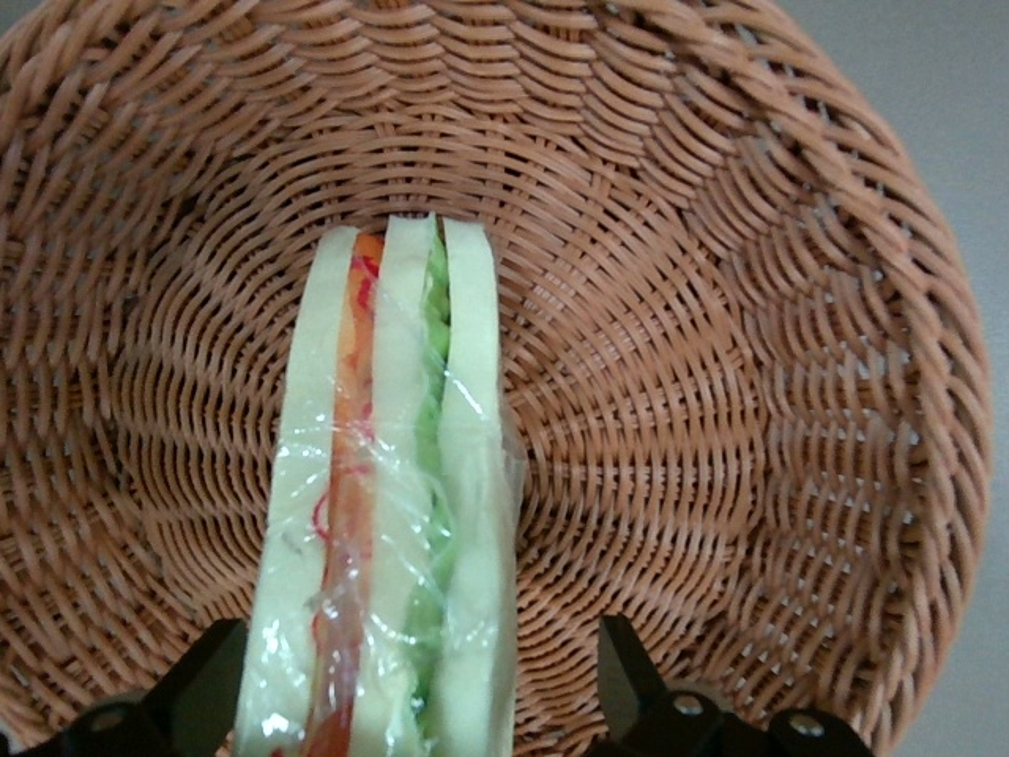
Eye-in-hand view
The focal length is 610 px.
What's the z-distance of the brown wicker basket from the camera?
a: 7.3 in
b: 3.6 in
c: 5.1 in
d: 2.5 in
a
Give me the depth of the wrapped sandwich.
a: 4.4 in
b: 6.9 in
a
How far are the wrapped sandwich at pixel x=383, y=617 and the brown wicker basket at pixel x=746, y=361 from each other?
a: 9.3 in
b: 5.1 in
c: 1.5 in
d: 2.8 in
b
